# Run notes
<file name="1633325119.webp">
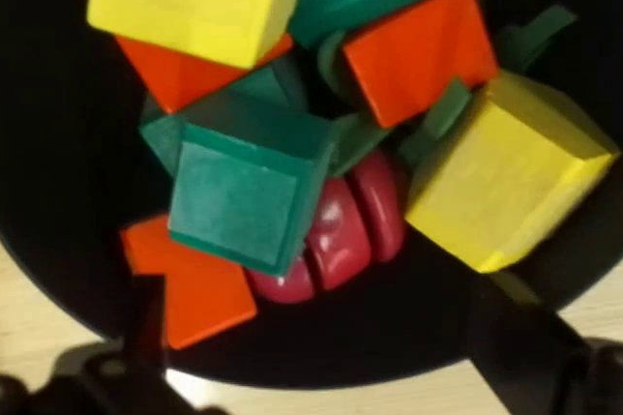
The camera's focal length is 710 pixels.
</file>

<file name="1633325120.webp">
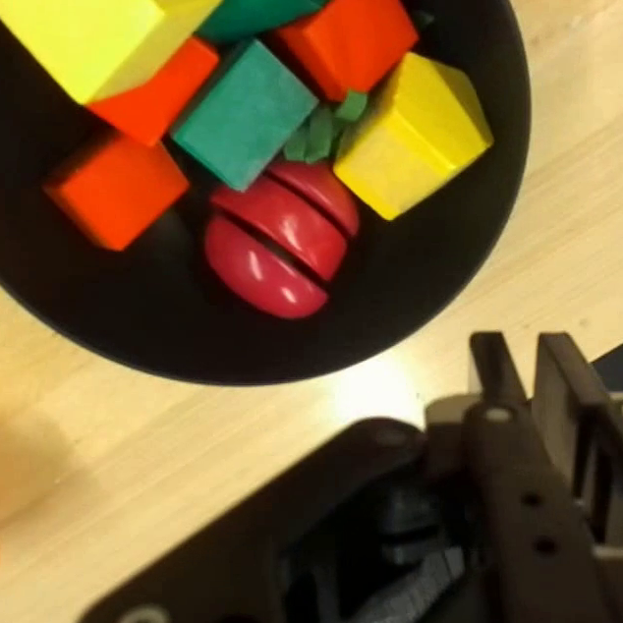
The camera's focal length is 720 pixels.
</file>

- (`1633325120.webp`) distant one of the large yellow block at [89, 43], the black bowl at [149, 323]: the black bowl
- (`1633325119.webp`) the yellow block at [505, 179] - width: 48 millimetres
